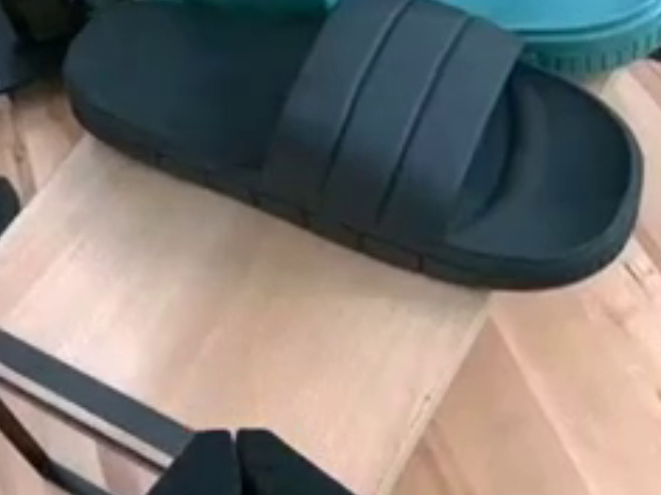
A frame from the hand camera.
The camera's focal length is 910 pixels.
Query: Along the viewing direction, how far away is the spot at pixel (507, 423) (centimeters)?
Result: The camera is 47.1 centimeters from the spot at pixel (507, 423).
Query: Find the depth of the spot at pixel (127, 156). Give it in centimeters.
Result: 39.8 centimeters.
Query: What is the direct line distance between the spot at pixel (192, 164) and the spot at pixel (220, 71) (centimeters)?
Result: The distance is about 4.4 centimeters.
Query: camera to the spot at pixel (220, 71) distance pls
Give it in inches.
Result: Maybe 14.9 inches.
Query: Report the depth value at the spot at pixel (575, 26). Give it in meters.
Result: I'd say 0.369 meters.
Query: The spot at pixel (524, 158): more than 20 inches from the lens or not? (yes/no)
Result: no
